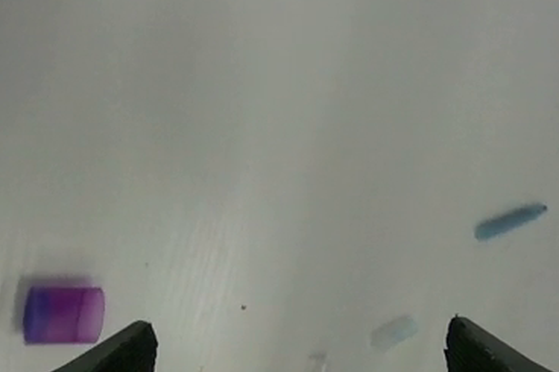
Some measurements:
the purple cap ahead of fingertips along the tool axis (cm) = 6.6
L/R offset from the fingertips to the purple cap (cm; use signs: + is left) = 10.6
